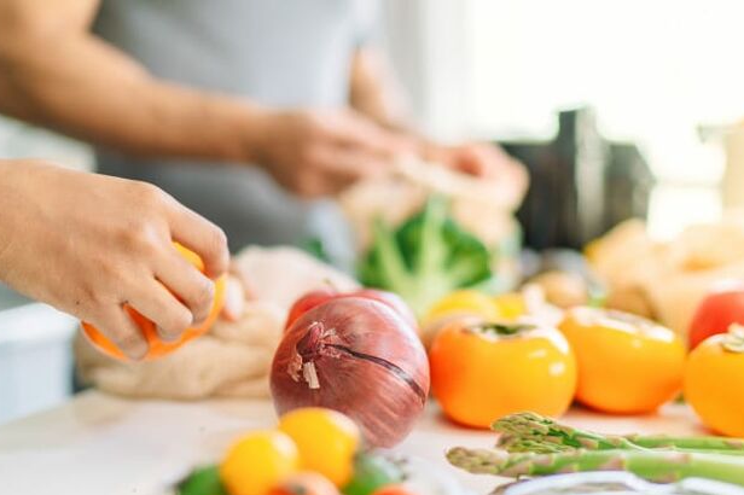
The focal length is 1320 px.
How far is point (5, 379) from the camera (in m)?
1.427
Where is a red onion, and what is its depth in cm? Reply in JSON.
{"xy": [354, 367], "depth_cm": 64.2}
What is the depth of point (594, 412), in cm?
76.5
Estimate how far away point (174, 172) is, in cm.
117.0
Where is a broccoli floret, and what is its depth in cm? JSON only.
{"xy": [425, 257], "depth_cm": 103.3}
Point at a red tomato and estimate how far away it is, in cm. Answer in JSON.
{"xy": [362, 293], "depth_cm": 73.9}
